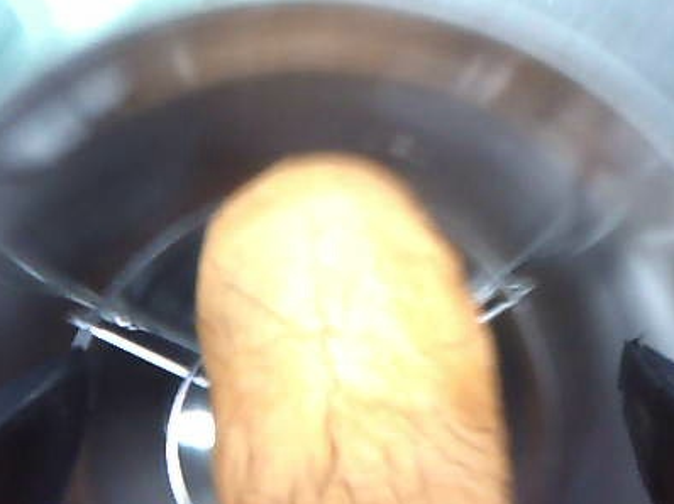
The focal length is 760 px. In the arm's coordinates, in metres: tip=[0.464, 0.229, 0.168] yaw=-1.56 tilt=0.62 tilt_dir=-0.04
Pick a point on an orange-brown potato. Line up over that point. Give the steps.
Orange-brown potato: pixel (353, 376)
Spot straight below the gripper: (361, 370)
Gap right in the picture: about -0.001 m
Gap up in the picture: about -0.001 m
Picture right, in the arm's axes = (cos(yaw), sin(yaw)) = (cos(-1.56), sin(-1.56)) = (0.011, -1.000)
Picture up, in the arm's axes = (-sin(yaw), cos(yaw)) = (1.000, 0.011)
Move = gap right * picture right + gap up * picture up = -0.001 * (0.011, -1.000) + (-0.001) * (1.000, 0.011) = (-0.001, 0.001) m
Target = tip + move = (0.464, 0.229) + (-0.001, 0.001) = (0.463, 0.230) m
Distance to move = sqrt((-0.001)^2 + 0.001^2) = 0.001 m
Lined up already (within 0.02 m)? 0.001 < 0.02, so yes
